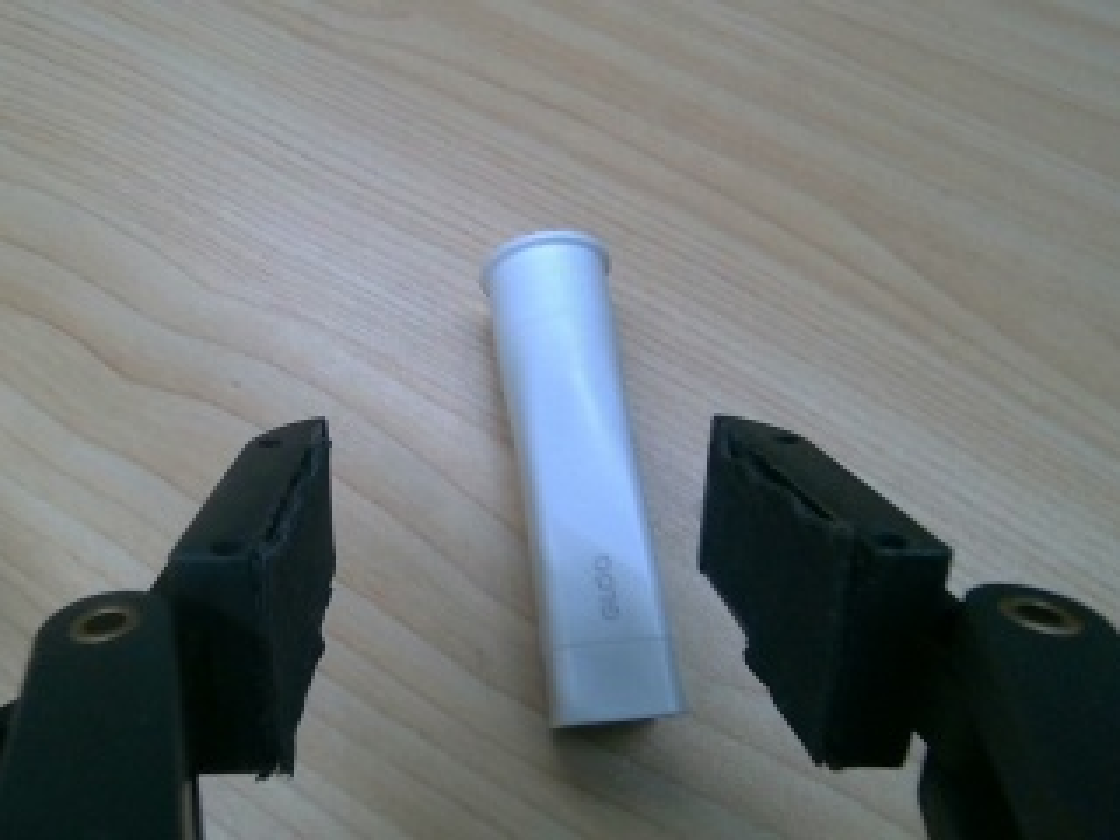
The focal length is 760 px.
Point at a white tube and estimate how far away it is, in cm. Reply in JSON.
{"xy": [582, 481], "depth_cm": 13.0}
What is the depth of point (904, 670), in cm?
7.0
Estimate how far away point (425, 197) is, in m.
0.184
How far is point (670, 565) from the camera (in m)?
0.145
